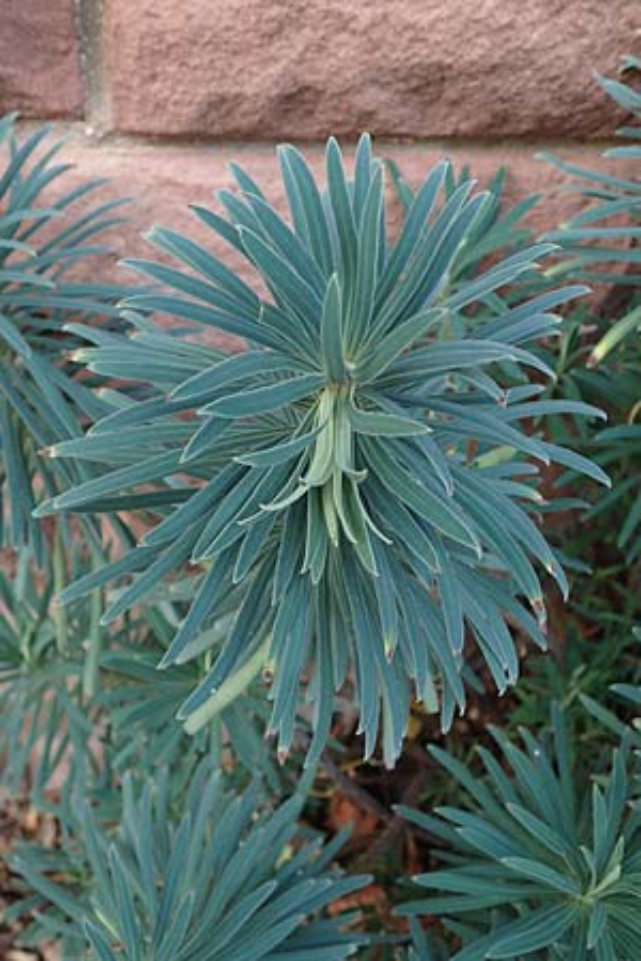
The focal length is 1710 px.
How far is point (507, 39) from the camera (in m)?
0.771
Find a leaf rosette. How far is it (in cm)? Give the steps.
Position in the image: (336, 449)
Edge pixels: (327, 146), (366, 752)
Apparent size = sqrt((366 - 327)^2 + (752 - 146)^2) = 607 px
Physical size: about 22.0 cm
Distance from the camera = focal length * physical size / apparent size = 1710 * 22.0 / 607 = 62.0 cm
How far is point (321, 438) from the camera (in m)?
0.603
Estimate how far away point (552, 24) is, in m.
0.767
